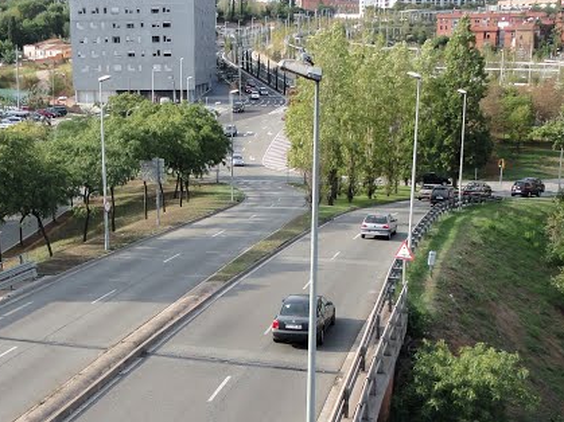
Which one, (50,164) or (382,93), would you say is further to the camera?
(382,93)

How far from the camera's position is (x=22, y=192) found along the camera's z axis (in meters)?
39.0

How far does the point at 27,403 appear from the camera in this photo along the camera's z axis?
2040cm

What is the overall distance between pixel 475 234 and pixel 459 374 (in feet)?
84.4

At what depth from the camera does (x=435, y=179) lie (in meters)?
68.9

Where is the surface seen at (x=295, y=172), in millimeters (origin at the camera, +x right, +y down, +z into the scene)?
(1045, -3133, 78861)

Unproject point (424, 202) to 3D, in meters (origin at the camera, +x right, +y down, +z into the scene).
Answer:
(9.05, -0.47, 60.51)

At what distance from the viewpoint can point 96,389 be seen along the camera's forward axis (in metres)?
21.3

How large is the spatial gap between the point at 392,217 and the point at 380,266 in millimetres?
8441

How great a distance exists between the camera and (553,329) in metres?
41.2

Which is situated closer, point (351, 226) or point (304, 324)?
point (304, 324)

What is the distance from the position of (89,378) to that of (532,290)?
92.6ft

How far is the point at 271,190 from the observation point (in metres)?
68.3

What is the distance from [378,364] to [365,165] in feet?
111

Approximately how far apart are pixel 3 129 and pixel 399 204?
1059 inches

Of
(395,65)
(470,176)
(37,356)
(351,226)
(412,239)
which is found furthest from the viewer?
(470,176)

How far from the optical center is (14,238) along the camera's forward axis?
6213 centimetres

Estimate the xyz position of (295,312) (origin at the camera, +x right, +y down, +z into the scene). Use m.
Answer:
(0.36, 2.86, 25.92)

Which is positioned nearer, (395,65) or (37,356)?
(37,356)

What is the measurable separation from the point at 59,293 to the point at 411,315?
38.8ft

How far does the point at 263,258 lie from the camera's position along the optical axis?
3823 cm

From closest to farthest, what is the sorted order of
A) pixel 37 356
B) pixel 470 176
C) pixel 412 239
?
pixel 37 356, pixel 412 239, pixel 470 176

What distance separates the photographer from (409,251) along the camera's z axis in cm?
3584
